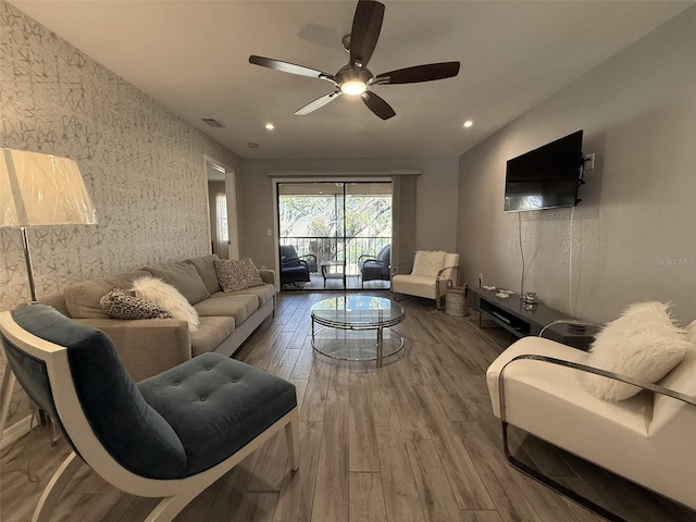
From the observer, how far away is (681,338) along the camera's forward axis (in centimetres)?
118

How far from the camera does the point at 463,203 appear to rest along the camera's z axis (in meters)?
4.85

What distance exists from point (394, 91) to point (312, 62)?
32.4 inches

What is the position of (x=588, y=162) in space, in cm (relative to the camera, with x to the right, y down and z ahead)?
(198, -81, 234)

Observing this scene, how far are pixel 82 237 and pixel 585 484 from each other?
3323 millimetres

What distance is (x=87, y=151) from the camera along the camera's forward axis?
206cm

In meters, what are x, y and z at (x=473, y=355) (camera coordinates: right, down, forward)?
(1.18, 0.88, 2.68)

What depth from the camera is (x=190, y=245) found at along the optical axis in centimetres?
349

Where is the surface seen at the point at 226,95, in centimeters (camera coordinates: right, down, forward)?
(-114, -156, 268)

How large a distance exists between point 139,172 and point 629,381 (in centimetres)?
360

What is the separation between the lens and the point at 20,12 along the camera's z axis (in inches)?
64.3

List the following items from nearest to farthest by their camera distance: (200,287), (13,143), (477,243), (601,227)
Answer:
(13,143) → (601,227) → (200,287) → (477,243)

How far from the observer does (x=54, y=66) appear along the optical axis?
6.02 ft

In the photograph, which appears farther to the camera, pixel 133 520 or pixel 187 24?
pixel 187 24

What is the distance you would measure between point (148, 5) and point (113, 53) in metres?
0.70

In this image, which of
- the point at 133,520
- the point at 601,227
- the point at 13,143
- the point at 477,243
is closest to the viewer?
the point at 133,520

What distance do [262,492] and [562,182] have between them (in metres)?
3.00

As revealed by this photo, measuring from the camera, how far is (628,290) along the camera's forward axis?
2031 mm

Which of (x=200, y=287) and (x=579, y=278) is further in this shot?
(x=200, y=287)

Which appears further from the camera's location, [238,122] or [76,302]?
[238,122]

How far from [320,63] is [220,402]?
236cm

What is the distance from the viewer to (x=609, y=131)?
216 centimetres

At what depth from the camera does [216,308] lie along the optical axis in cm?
257
